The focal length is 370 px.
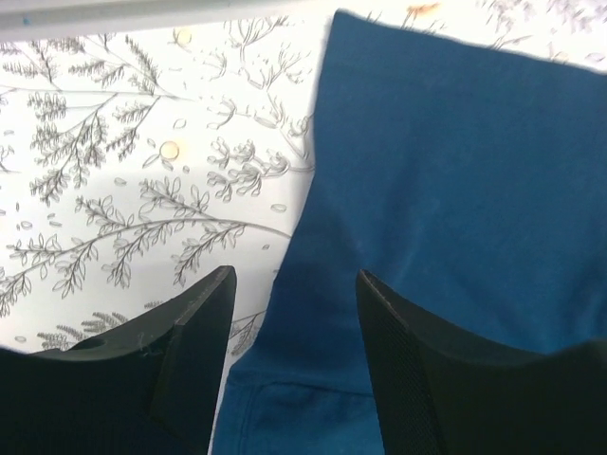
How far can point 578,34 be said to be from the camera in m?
0.177

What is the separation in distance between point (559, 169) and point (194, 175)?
174mm

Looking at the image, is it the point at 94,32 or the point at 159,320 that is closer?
the point at 159,320

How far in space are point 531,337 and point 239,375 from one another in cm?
14.2

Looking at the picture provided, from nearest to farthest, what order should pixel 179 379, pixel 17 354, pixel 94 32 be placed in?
1. pixel 17 354
2. pixel 179 379
3. pixel 94 32

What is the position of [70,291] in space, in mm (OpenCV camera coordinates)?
(-109, 29, 178)

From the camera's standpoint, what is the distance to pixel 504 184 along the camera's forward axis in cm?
17.6

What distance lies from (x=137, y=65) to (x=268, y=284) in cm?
12.2

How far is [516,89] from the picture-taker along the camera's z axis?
0.578ft

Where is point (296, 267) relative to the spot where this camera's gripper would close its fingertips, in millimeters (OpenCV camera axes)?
(2, 0, 28)

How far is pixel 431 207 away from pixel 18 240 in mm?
199

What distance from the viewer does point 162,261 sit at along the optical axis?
0.584 ft

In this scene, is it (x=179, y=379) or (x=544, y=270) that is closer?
(x=179, y=379)

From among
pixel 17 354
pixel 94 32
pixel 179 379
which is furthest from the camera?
pixel 94 32

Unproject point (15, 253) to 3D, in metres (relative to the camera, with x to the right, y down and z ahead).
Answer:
(-0.135, 0.011, 0.177)

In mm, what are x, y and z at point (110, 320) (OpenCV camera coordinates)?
(-90, 43, 178)

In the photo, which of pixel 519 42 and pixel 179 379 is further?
pixel 519 42

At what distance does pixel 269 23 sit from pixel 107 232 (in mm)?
127

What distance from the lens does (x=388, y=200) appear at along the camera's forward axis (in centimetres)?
17.6

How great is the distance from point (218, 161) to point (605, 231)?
0.188m

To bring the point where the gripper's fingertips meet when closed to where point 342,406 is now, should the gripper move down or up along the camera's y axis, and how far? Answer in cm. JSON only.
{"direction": "down", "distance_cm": 6.5}

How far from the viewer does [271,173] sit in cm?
17.7

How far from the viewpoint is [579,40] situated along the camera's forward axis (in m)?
0.177

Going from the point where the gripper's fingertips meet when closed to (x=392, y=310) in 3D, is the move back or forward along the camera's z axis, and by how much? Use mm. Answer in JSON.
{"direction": "back", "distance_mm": 53}

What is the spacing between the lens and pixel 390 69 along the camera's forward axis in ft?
0.577

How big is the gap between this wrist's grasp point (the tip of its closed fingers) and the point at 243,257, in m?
0.038

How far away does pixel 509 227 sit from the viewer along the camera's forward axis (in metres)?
0.177
